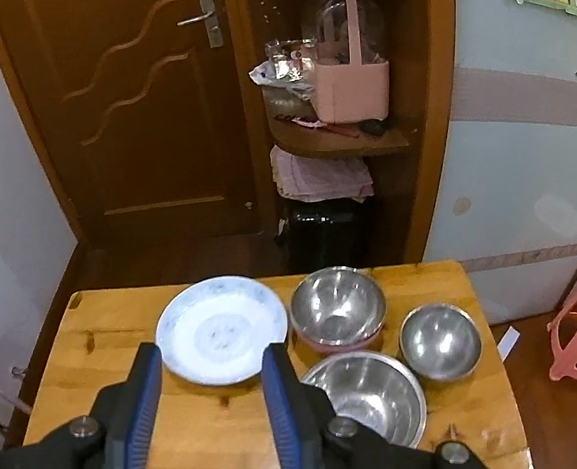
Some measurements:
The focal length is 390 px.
**Question:** For the log: distance between the white plate @ (221, 330) and the pink bowl @ (337, 305)? [millimetres] Roughly is fine. Digits only.
**Answer:** 164

**Question:** Of the surface at (46, 181) and the surface at (233, 28), which sits deeper in the scene?
**Answer:** surface at (46, 181)

**Question:** Tell me how far it is between the surface at (233, 28) and the surface at (46, 181). [millimetres] Roughly is fine. Digits only.
**Answer:** 982

**Question:** Estimate how far from the lens the pink bowl @ (337, 305) is. [millimetres] Roughly is fine. Digits only.
**Answer:** 503

**Question:** What is the true 3D distance from the surface at (273, 238) to the surface at (150, 207)? [millimetres] Roughly is fine. Digits only.
**Answer:** 553

**Question:** Which is nearest the camera out of the white plate @ (221, 330) and the surface at (338, 180)?
**Answer:** white plate @ (221, 330)

